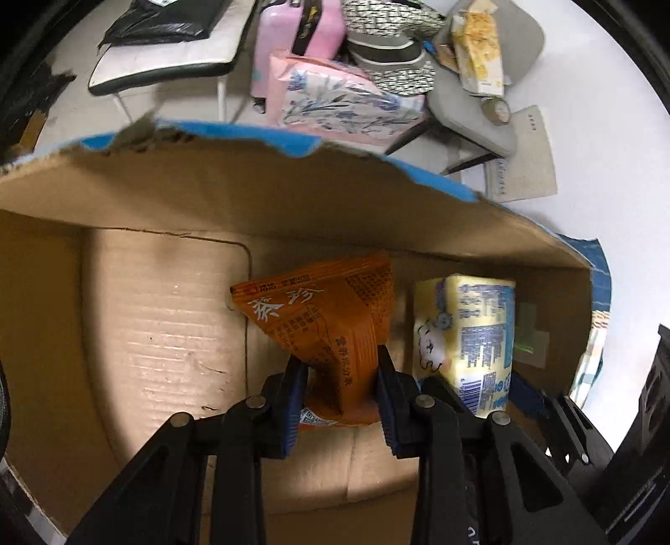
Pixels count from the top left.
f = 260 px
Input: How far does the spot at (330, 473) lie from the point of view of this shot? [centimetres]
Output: 17.8 centimetres.
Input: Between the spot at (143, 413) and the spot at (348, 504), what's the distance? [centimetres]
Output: 20.5 centimetres.
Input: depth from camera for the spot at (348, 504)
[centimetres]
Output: 18.5 centimetres.
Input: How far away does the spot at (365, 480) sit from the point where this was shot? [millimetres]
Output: 191 millimetres.
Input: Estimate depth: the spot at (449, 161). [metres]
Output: 1.096 metres.
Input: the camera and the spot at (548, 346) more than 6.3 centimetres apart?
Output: Yes.
